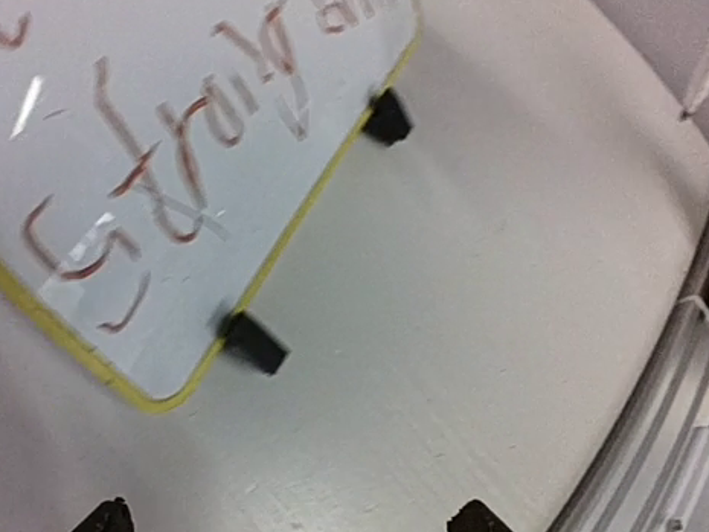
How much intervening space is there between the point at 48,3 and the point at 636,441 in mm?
368

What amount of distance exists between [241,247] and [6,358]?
0.118 meters

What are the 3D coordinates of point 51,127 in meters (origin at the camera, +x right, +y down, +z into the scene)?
(-0.080, -0.037, 0.118)

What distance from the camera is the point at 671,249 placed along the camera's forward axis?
0.392m

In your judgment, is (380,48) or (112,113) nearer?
(112,113)

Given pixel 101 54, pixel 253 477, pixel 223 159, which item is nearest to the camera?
pixel 101 54

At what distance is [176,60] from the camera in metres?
0.152

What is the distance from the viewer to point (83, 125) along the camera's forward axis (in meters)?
0.128

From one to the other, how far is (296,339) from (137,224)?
0.108m

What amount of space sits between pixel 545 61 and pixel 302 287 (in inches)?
12.35

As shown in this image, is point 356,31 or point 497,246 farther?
point 497,246

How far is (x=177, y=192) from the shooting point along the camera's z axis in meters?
0.169

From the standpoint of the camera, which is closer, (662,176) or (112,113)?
(112,113)

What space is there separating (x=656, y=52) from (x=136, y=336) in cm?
61.2

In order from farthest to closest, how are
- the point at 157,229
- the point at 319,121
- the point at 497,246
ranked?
the point at 497,246 → the point at 319,121 → the point at 157,229

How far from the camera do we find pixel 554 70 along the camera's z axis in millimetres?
412

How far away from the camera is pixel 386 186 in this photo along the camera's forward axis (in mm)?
295

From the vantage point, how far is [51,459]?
183 mm

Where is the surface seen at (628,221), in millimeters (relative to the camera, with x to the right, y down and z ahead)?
(220, -34, 376)

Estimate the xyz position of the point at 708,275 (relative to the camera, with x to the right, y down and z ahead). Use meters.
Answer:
(0.312, 0.008, 0.386)

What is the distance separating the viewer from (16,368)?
7.46 inches

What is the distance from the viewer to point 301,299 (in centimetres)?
25.1

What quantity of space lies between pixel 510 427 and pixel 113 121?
0.245 m
